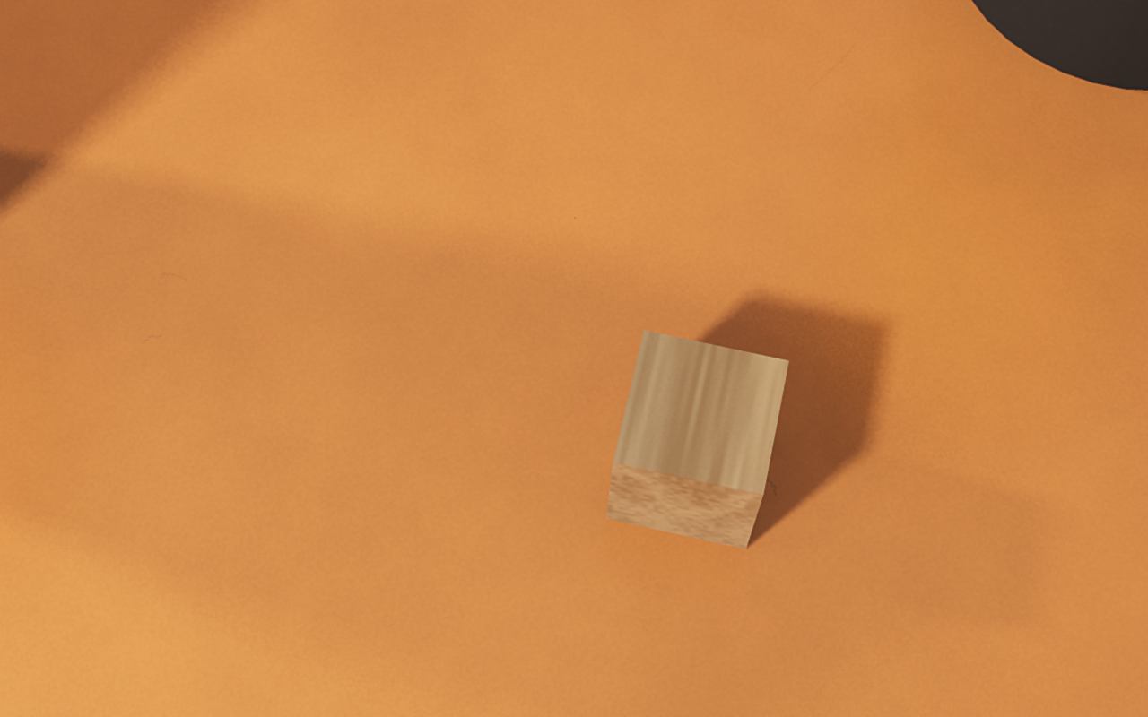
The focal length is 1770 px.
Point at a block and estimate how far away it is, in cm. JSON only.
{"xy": [696, 439], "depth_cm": 30.1}
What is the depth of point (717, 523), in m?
0.312
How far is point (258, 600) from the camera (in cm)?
31.3
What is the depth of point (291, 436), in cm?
32.7
